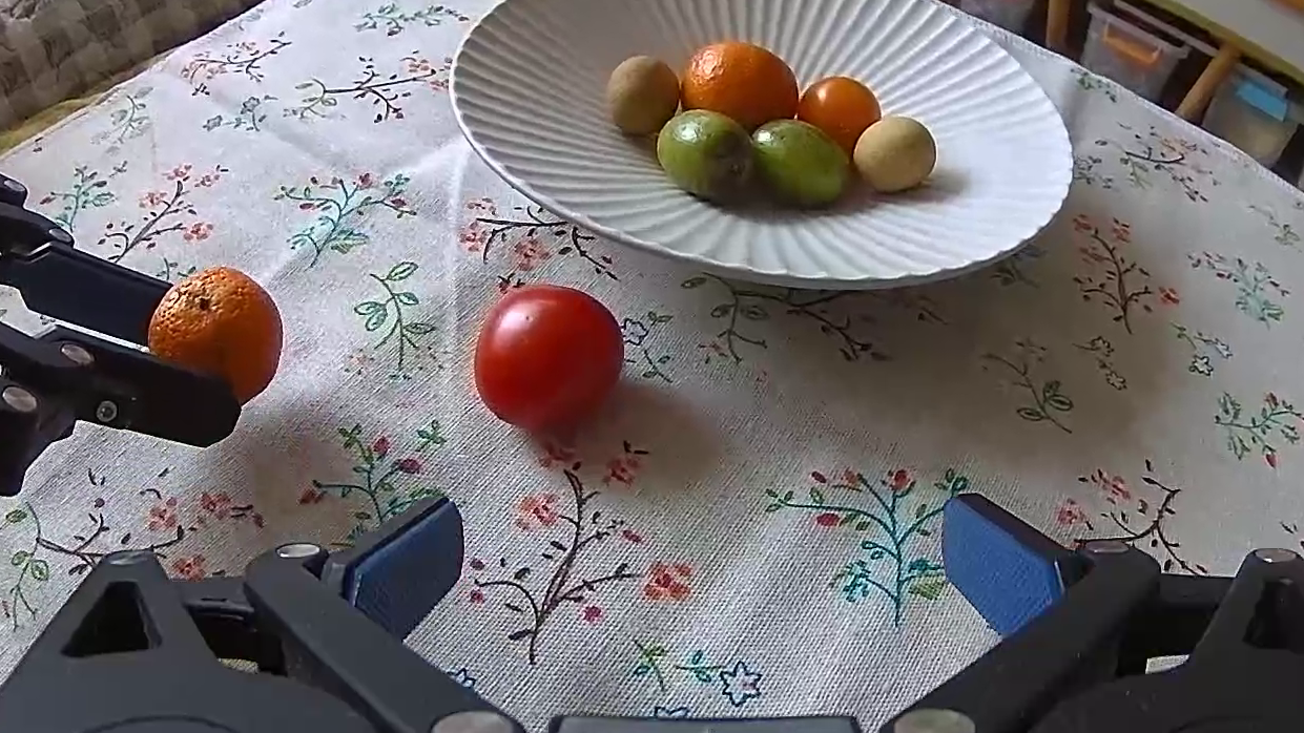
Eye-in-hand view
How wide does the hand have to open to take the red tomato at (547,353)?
roughly 3.5 cm
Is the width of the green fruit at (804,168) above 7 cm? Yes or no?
no
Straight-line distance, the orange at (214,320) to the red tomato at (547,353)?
That's roughly 8.2 cm.
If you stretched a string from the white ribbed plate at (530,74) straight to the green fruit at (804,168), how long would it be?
My estimate is 9.9 cm.
